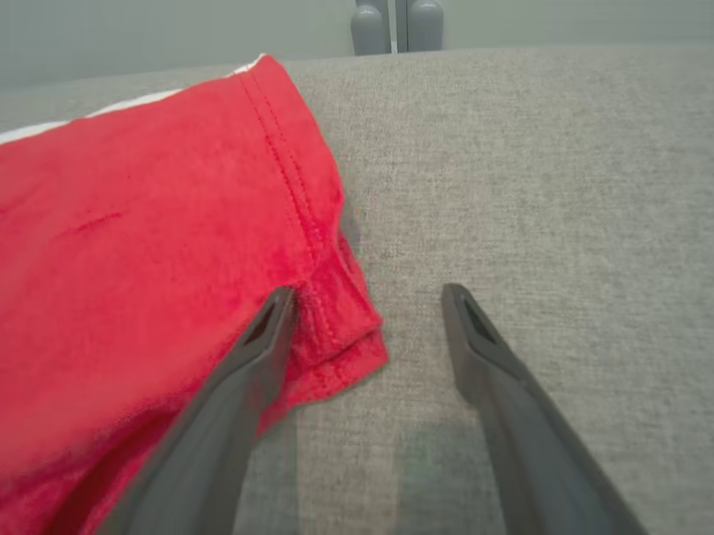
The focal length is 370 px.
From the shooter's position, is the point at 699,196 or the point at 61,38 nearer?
the point at 699,196

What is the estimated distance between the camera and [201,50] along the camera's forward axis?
48.9 centimetres

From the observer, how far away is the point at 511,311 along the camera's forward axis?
10.2cm

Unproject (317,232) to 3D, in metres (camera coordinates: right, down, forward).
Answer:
(-0.012, -0.010, 0.113)

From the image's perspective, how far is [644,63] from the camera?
0.156m

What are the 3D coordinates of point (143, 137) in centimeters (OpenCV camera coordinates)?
(-8.0, -4.9, 13.6)

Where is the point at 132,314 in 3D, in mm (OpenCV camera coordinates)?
(-65, 14, 106)

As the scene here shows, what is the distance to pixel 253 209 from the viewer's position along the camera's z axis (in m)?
0.118

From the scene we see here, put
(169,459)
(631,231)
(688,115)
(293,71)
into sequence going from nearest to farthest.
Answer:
(169,459) < (631,231) < (688,115) < (293,71)

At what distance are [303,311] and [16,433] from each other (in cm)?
7.9

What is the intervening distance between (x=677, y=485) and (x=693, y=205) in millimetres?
84

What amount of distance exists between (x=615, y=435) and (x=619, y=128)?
11.1 centimetres

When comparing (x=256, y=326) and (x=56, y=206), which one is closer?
(x=256, y=326)

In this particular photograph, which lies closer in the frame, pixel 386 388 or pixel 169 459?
pixel 169 459

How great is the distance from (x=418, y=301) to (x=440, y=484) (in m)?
0.046

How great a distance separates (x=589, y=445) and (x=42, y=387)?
0.140 meters

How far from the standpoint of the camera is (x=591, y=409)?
0.288 feet

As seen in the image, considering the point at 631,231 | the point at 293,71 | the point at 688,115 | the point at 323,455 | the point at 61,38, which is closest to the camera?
the point at 323,455

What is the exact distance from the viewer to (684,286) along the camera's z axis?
0.328ft

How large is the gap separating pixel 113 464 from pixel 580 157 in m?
0.170

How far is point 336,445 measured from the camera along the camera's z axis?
0.090 meters

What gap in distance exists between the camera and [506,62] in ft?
0.553

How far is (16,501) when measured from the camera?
0.083m
